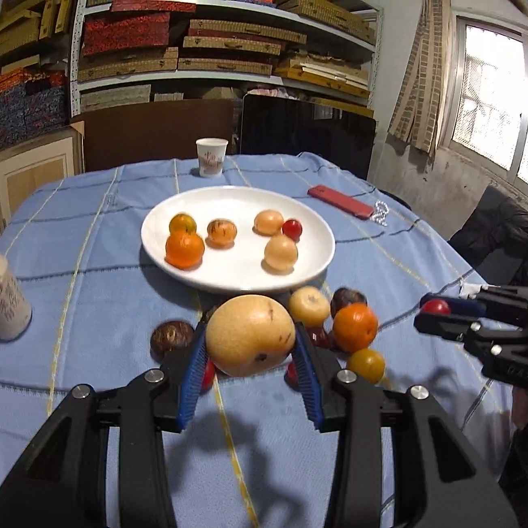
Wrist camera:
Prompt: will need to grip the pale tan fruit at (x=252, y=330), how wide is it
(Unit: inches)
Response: 1.5 inches

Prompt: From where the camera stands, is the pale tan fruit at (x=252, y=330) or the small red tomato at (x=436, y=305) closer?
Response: the pale tan fruit

